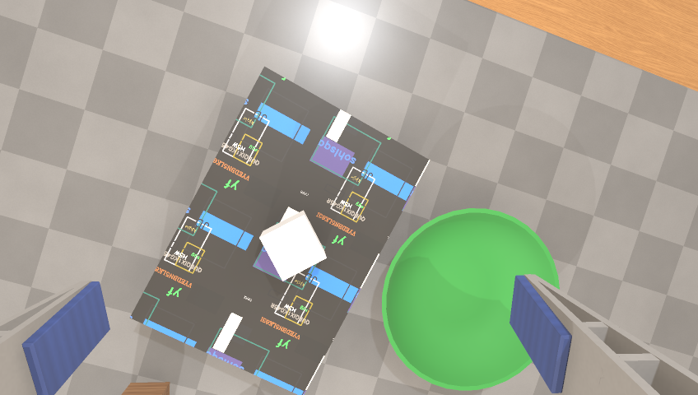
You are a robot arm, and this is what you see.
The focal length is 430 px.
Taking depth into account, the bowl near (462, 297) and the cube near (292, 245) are 14.6 centimetres apart.
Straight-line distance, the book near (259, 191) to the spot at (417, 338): 15.4 centimetres.
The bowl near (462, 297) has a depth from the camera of 32.0 centimetres.
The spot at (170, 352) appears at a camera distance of 30.1 centimetres.
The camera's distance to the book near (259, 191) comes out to 26.8 centimetres.
